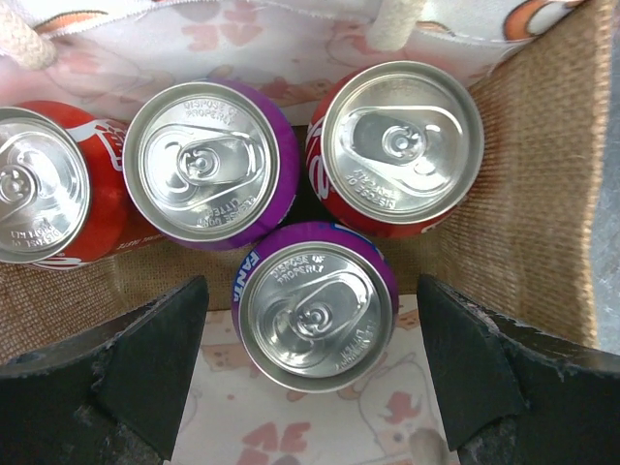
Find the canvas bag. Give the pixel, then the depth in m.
(533, 174), 0.104 m
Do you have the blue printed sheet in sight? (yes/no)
no
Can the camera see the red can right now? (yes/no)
yes
